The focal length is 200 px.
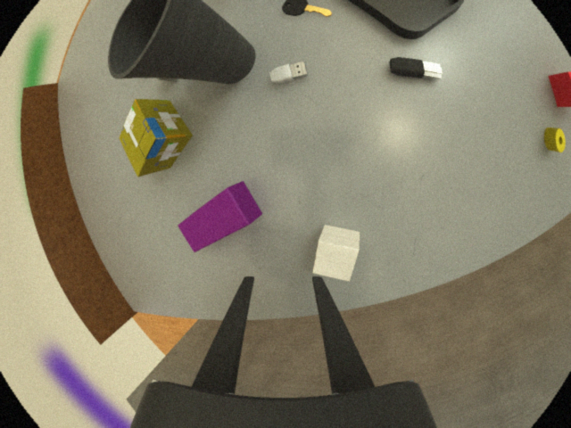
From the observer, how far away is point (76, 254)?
413 mm

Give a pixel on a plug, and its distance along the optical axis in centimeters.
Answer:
(288, 72), 13.1 centimeters

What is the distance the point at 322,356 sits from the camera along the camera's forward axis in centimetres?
37.2

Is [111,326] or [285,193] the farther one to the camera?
[111,326]

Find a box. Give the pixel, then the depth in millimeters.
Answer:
(153, 135), 145 millimeters

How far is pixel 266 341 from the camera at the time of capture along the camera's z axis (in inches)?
19.55

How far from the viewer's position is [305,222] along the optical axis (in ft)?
0.597

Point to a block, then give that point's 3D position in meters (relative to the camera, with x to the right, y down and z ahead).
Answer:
(220, 217), at (-0.058, 0.003, 0.176)

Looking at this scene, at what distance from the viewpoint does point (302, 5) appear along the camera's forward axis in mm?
106

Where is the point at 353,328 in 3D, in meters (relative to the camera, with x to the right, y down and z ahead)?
(0.162, 0.272, 0.409)

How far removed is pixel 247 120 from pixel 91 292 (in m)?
0.757

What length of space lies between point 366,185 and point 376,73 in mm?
91

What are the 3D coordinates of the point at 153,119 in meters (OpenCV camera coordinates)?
(-0.127, -0.090, 0.151)

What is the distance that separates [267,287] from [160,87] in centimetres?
28.1

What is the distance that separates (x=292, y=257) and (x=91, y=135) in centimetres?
49.9

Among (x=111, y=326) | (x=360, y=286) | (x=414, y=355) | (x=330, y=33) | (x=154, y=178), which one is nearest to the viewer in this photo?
(x=330, y=33)

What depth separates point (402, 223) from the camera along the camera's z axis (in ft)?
0.497

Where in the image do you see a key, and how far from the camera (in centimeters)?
[302, 7], 10.7 centimeters

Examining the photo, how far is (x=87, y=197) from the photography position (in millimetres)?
378

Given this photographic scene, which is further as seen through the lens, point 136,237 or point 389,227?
point 136,237

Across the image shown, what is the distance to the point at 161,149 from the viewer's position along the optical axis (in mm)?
165

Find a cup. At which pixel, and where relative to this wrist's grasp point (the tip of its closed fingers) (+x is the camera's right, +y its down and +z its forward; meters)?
[177,43], offset (-0.054, -0.137, -0.078)

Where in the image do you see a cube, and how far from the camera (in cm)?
(336, 252), 14.7 cm
